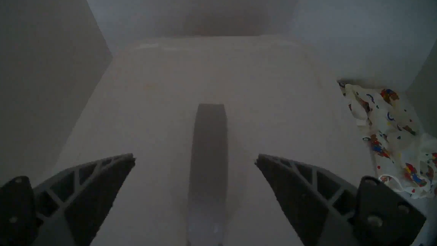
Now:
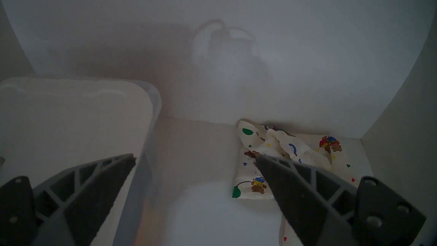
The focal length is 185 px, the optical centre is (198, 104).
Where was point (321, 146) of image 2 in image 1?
[382, 97]
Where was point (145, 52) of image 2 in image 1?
[248, 14]
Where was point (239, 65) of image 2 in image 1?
[333, 25]
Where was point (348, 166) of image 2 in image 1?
[405, 111]
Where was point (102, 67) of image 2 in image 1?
[196, 33]
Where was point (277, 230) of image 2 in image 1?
[372, 163]
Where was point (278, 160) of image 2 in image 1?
on the gripper
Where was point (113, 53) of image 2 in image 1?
[214, 18]
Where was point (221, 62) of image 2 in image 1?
[319, 22]
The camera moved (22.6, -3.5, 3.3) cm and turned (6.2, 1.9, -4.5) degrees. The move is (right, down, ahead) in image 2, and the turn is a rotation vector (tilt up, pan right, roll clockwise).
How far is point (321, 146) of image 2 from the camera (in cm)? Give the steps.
Match in image 1: (382, 97)
Lens distortion: too large to triangulate
Depth ≈ 45.7 cm
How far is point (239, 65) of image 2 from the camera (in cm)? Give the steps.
Match in image 1: (333, 25)
Lens distortion: too large to triangulate
Depth ≈ 37.4 cm
